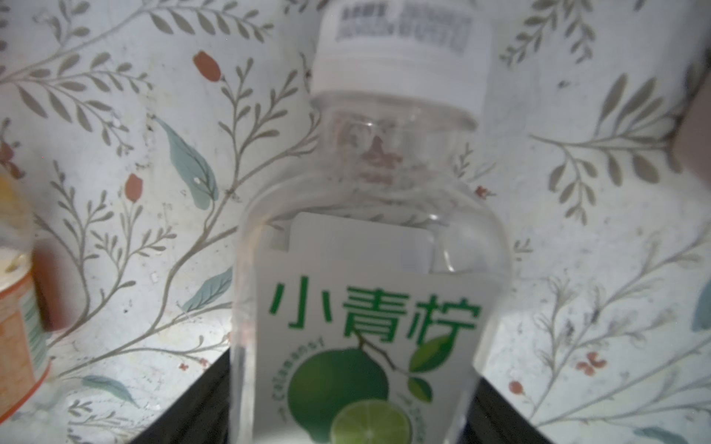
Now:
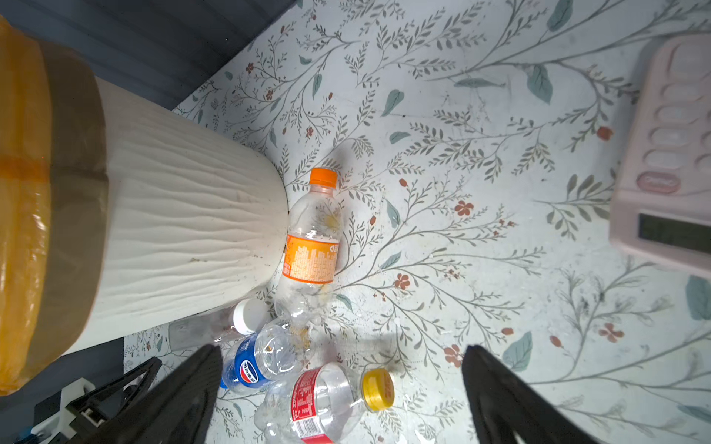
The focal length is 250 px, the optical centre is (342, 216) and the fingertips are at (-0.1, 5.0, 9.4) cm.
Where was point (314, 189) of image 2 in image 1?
out of view
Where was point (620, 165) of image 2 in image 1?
out of view
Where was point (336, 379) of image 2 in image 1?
out of view
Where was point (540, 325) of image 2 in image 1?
[499, 370]
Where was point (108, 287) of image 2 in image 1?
out of view
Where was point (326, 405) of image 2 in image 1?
out of view
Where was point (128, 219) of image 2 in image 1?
out of view
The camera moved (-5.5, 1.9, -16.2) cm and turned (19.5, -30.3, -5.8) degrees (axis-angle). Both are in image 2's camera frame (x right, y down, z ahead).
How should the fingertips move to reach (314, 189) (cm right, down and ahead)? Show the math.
Same point in image 1: out of view, so can't triangulate
Depth ≈ 27.4 cm
Right of the camera ≈ -3.1 cm
Down from the camera ≈ -2.8 cm
From the fingertips = (right, down, depth) − fingertips = (-3.1, -2.8, 27.4) − (-0.1, 5.0, 9.4) = (-3.0, -7.8, 18.0) cm
Is that point where the fingertips would close? no
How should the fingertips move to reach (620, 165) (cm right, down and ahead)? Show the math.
Same point in image 1: out of view, so can't triangulate
Depth ≈ 18.1 cm
Right of the camera ≈ 20.2 cm
Down from the camera ≈ -3.5 cm
From the fingertips = (right, down, depth) − fingertips = (20.2, -3.5, 18.1) − (-0.1, 5.0, 9.4) = (20.3, -8.5, 8.7) cm
Is that point where the fingertips would close? no
